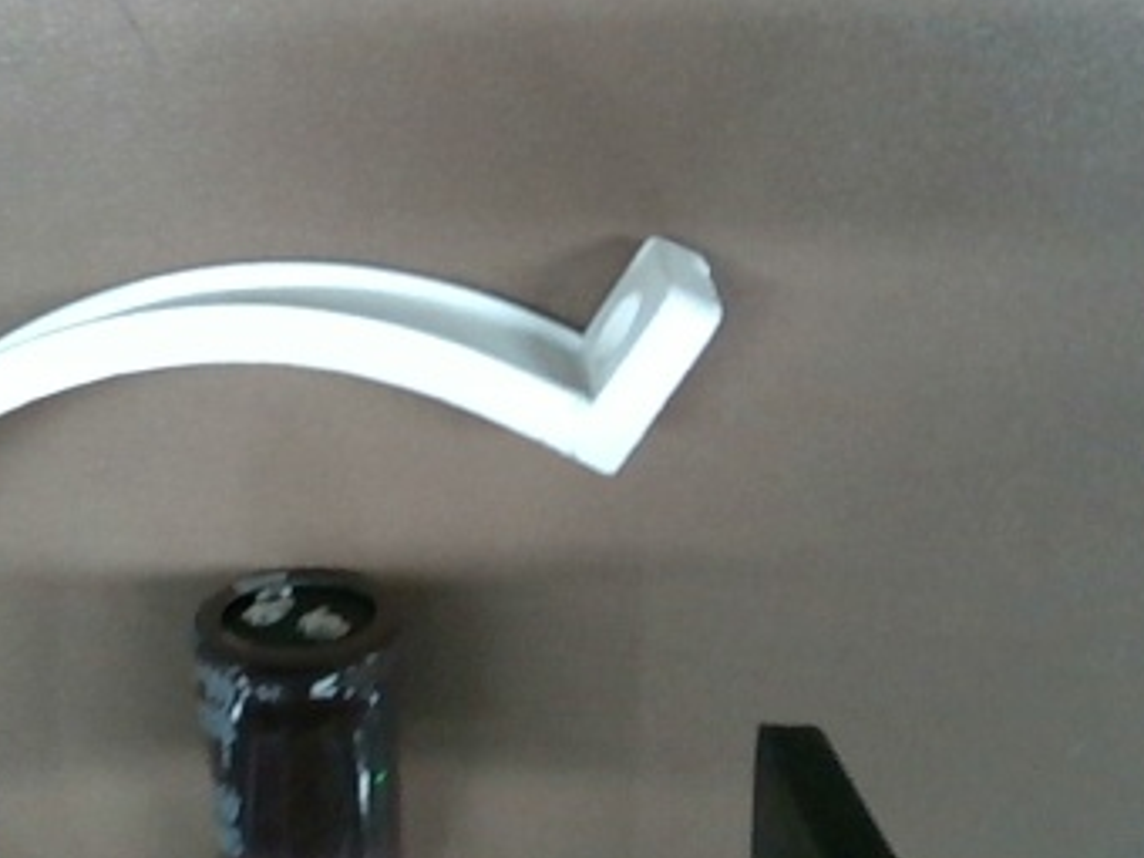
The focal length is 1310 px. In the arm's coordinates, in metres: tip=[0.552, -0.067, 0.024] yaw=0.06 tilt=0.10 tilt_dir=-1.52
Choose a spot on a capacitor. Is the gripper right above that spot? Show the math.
Capacitor: at (301, 812)
Spot straight below the gripper: (373, 764)
Error right in the image ≈ -0.009 m
Error up in the image ≈ -0.005 m
Image right, in the arm's axes = (cos(yaw), sin(yaw)) = (cos(0.06), sin(0.06)) = (0.998, 0.060)
Image up, in the arm's axes = (-sin(yaw), cos(yaw)) = (-0.060, 0.998)
Move = error right × image right + error up × image up = -0.009 × (0.998, 0.060) + (-0.005) × (-0.060, 0.998) = (-0.009, -0.006) m
Goal = tip + move = (0.552, -0.067) + (-0.009, -0.006) = (0.543, -0.073) m
Distance to move = √((-0.009)² + (-0.006)²) = 0.011 m
Lined up (within 0.02 m)? 0.011 < 0.02, so yes
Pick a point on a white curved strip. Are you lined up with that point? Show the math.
White curved strip: at (173, 361)
Spot straight below the gripper: (373, 764)
Error right in the image ≈ -0.023 m
Error up in the image ≈ 0.055 m
Image right, in the arm's axes = (cos(yaw), sin(yaw)) = (cos(0.06), sin(0.06)) = (0.998, 0.060)
Image up, in the arm's axes = (-sin(yaw), cos(yaw)) = (-0.060, 0.998)
Move = error right × image right + error up × image up = -0.023 × (0.998, 0.060) + 0.055 × (-0.060, 0.998) = (-0.026, 0.054) m
Goal = tip + move = (0.552, -0.067) + (-0.026, 0.054) = (0.526, -0.013) m
Distance to move = √((-0.026)² + 0.054²) = 0.060 m
Lined up (within 0.02 m)? 0.060 ≥ 0.02, so no
